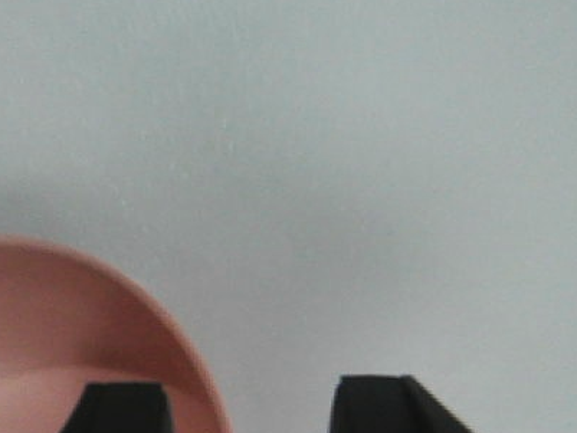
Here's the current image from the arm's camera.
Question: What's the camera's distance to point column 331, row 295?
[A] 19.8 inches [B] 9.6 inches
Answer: [B] 9.6 inches

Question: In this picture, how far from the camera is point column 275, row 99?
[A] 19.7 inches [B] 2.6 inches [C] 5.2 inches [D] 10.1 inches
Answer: [D] 10.1 inches

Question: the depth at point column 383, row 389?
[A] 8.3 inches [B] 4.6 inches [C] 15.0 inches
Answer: [B] 4.6 inches

